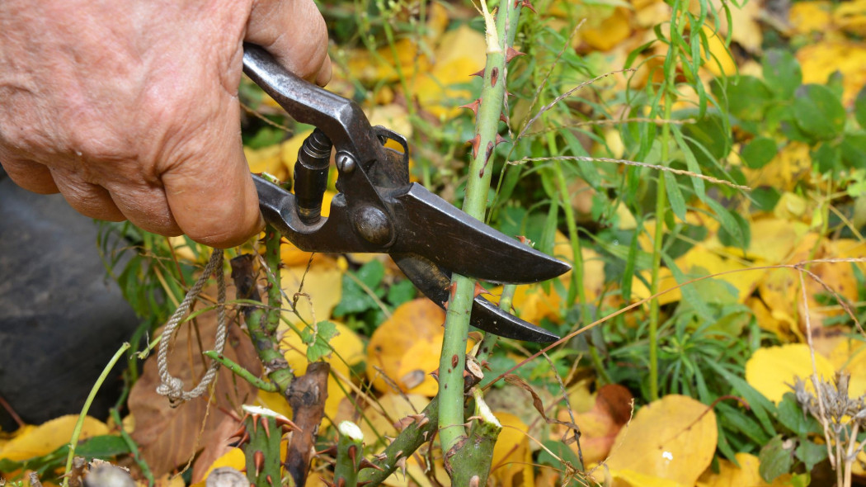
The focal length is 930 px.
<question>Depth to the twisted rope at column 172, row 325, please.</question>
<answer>34cm</answer>
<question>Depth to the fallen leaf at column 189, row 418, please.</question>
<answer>42cm</answer>
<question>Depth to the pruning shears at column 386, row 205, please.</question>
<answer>32cm</answer>
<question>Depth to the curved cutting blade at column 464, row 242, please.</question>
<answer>31cm</answer>
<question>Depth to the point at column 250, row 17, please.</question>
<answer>31cm</answer>
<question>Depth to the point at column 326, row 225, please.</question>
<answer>33cm</answer>
